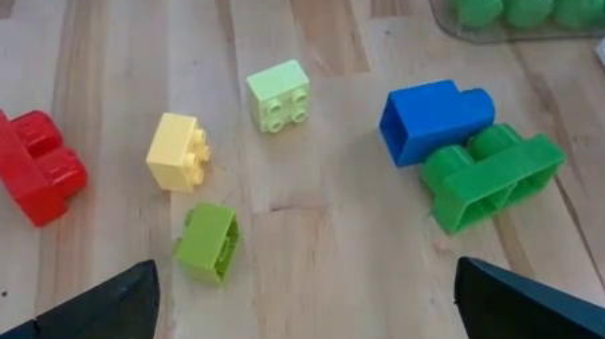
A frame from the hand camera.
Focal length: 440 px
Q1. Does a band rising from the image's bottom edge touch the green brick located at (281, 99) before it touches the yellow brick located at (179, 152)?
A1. no

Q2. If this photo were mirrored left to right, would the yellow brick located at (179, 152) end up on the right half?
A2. yes

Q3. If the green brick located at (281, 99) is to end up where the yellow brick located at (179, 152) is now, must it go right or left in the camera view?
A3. left

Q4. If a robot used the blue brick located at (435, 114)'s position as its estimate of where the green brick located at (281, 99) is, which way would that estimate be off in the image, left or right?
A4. right

